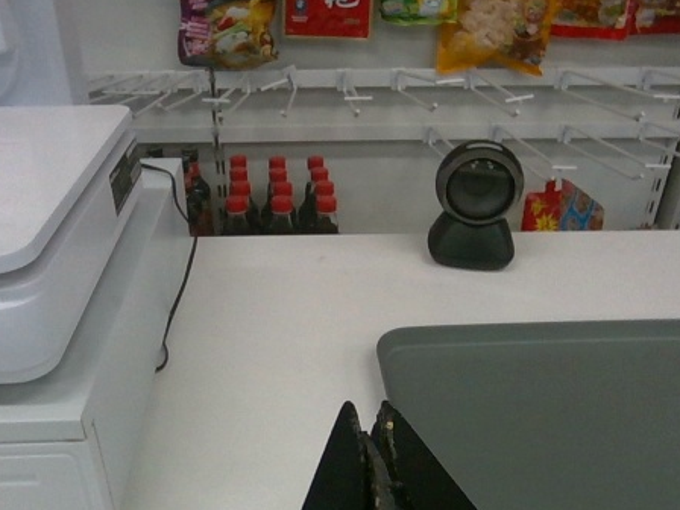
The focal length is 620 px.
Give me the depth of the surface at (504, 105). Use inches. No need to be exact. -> It's roughly 45 in from the lens.
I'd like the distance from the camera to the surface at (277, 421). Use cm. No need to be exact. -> Depth: 45 cm.
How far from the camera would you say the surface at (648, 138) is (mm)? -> 1203 mm or so.
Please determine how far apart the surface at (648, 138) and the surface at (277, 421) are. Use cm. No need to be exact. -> About 104 cm.
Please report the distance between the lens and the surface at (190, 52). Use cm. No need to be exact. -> Looks like 102 cm.
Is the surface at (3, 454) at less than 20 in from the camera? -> yes
